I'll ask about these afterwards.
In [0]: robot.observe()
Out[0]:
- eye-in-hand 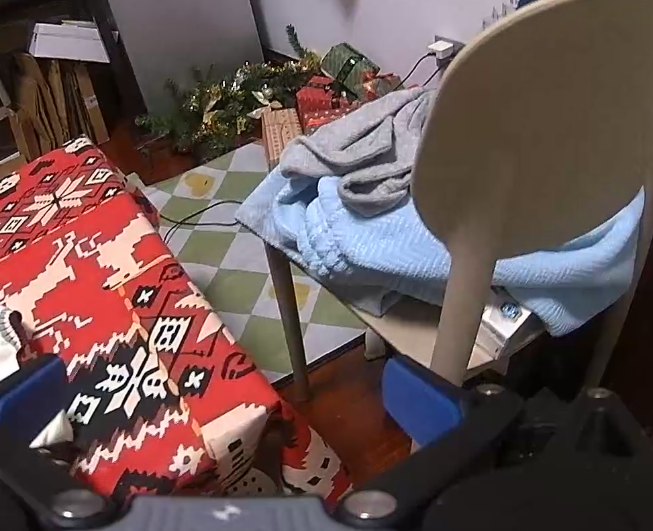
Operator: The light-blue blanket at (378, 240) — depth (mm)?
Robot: Approx. 405 mm
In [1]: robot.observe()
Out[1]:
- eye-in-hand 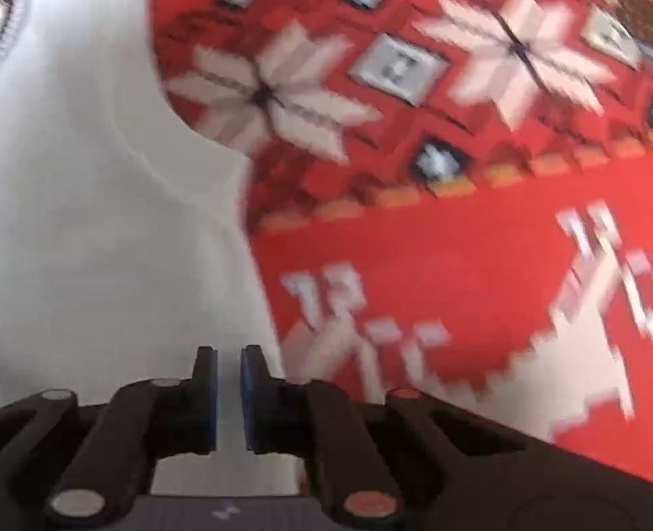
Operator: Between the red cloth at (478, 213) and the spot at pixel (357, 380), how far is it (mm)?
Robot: Approx. 81 mm
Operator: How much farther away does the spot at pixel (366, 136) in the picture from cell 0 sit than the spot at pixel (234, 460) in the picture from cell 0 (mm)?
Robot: Approx. 114 mm
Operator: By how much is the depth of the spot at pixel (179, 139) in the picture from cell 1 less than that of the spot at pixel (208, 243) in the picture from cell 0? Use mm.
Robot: 1051 mm
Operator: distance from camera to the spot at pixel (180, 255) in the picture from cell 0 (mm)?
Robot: Approx. 1236 mm
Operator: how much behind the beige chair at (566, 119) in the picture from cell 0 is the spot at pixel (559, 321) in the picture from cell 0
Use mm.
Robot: Approx. 205 mm
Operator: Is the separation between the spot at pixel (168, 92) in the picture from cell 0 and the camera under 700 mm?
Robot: No
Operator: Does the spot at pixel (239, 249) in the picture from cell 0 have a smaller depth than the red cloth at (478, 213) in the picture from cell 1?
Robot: No
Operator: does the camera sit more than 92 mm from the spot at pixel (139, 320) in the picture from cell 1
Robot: Yes
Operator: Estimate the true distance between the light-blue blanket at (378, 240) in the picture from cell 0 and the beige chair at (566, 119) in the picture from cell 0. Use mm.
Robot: Approx. 206 mm
